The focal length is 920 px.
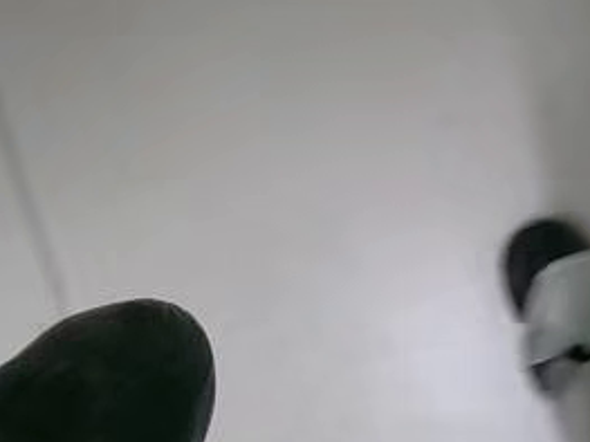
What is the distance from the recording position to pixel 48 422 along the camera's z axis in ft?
0.241

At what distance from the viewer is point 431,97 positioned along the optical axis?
2.024 ft

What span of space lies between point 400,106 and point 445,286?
127 millimetres

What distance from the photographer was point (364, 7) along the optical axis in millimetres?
623

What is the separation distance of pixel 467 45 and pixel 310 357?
0.792 feet

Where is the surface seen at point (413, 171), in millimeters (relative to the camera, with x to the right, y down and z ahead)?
(83, -33, 622)

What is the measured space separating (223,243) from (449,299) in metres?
0.165

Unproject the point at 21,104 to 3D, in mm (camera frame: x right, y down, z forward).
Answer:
(-191, -81, 680)

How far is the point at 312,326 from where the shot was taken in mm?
644

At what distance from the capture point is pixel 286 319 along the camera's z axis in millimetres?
648

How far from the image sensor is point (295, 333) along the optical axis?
64.7cm

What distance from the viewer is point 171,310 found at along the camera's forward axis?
0.326 ft

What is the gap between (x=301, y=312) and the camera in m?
0.645

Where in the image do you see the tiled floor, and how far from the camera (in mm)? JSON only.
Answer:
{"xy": [290, 84], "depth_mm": 637}

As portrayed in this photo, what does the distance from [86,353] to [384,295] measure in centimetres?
55.4
